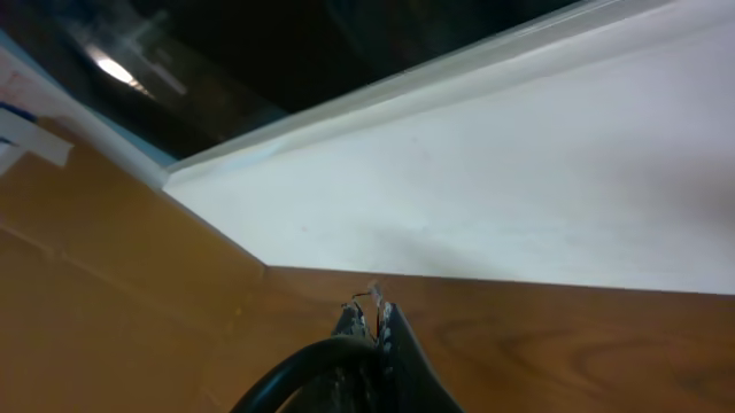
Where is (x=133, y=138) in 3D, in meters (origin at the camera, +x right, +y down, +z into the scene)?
(-0.519, -0.151, 0.834)

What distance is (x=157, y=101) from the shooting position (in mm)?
680

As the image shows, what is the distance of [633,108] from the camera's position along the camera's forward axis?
291 mm

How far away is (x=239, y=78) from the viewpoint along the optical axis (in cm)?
54.1

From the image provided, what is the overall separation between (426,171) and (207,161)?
1.431 feet

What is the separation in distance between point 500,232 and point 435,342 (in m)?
0.228

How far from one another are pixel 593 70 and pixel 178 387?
3.301ft

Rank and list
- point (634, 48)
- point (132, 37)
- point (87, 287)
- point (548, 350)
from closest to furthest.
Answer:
point (634, 48) → point (548, 350) → point (132, 37) → point (87, 287)

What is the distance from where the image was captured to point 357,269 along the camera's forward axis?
31.88 inches

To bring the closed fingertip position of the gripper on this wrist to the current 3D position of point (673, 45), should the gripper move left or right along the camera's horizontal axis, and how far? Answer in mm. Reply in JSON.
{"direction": "right", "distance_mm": 209}

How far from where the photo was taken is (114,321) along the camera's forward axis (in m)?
0.796

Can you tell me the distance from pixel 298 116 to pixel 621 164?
1.258 feet

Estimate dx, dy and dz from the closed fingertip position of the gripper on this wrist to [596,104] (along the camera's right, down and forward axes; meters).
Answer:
(0.190, -0.116, 0.206)

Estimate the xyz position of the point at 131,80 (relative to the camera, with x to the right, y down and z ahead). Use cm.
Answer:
(-41.5, -22.2, 66.0)

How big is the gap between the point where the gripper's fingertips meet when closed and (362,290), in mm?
701

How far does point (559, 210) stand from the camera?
0.419 metres

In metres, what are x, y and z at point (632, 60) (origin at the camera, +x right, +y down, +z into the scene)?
(0.193, -0.104, 0.265)

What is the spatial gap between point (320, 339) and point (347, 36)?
58.8 cm

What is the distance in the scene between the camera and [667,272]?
435 millimetres

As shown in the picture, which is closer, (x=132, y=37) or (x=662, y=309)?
(x=662, y=309)

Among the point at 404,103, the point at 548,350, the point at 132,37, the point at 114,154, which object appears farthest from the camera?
the point at 114,154

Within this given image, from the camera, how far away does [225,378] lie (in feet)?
2.851

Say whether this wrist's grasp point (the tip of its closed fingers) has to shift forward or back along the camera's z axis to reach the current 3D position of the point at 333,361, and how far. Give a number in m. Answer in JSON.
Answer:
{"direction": "back", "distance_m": 0.029}

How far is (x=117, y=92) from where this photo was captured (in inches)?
28.02

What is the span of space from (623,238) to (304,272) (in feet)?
2.292

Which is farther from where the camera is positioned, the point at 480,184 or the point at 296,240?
the point at 296,240

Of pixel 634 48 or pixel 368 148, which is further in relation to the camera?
pixel 368 148
